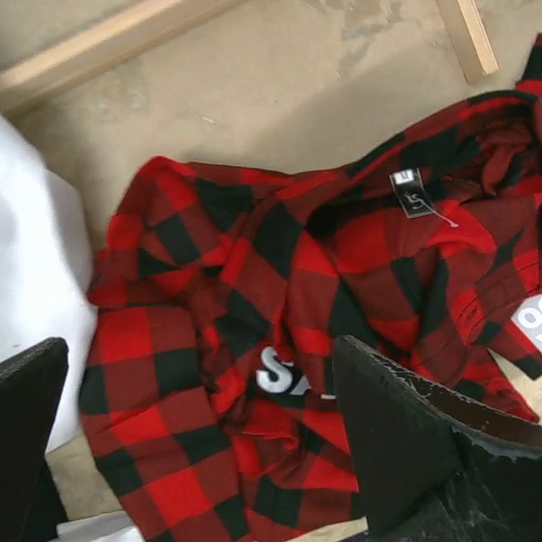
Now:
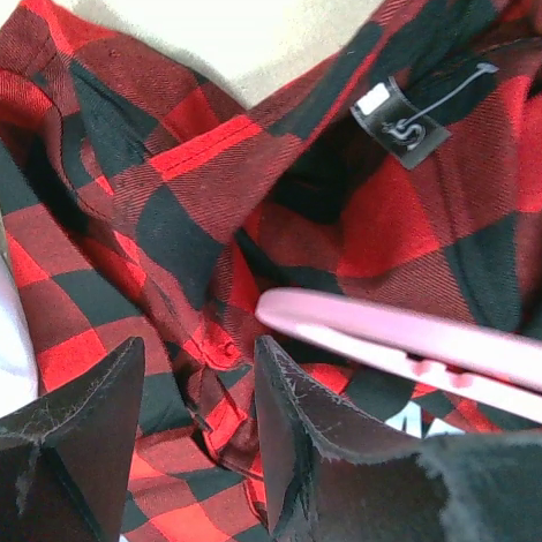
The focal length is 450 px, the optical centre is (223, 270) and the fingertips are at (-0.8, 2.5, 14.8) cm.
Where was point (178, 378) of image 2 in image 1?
[197, 354]
